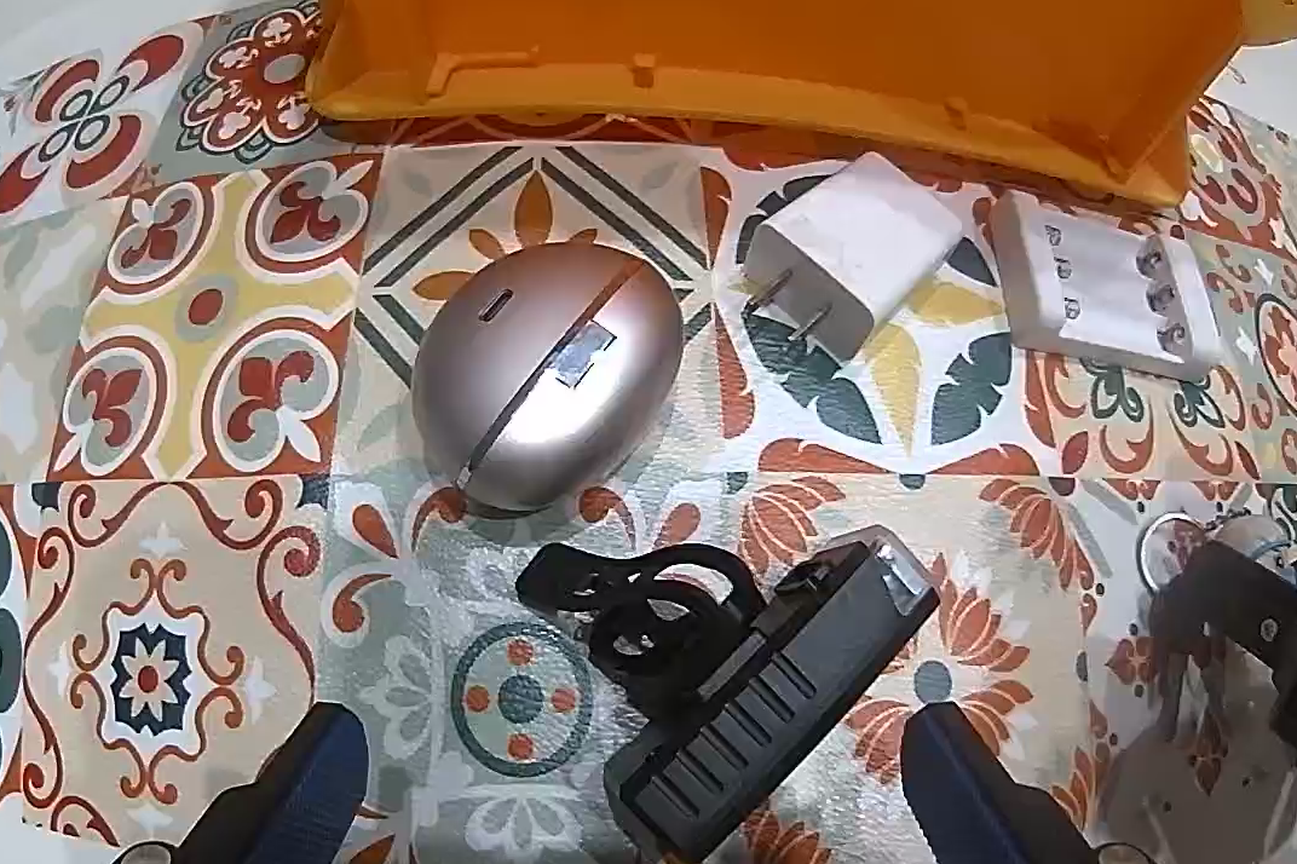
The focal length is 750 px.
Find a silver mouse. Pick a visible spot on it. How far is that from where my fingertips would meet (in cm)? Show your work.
Where the fingertips would meet: at (632, 705), depth ~ 13.1 cm
Silver mouse: at (545, 367), depth ~ 14.0 cm
Ahead = object depth - fingertip depth = 14.0 - 13.1 = 0.9 cm
Right of the fingertips ~ -1.7 cm
Down from the fingertips ~ -6.2 cm
Straight-line distance = sqrt(ahead**2 + right**2 + down**2) = sqrt(0.9**2 + (-1.7)**2 + (-6.2)**2) = 6.5 cm
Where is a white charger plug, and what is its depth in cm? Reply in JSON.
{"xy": [847, 253], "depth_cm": 16.0}
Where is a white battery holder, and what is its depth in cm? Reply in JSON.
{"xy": [1096, 291], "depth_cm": 18.4}
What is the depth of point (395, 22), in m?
0.159
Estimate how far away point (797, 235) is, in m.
0.160
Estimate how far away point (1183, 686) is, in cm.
15.8
